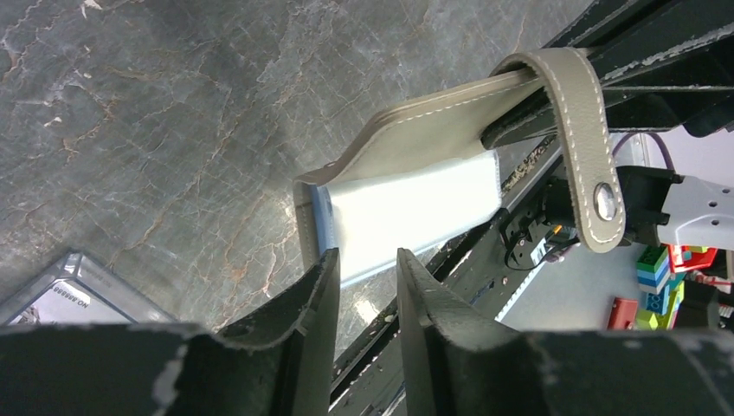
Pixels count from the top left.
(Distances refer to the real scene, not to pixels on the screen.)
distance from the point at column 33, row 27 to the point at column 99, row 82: 3.8cm
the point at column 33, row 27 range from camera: 21.1cm
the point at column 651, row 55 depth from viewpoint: 10.2cm
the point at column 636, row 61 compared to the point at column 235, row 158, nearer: the point at column 636, row 61
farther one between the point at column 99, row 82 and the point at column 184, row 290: the point at column 184, row 290
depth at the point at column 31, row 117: 21.6cm
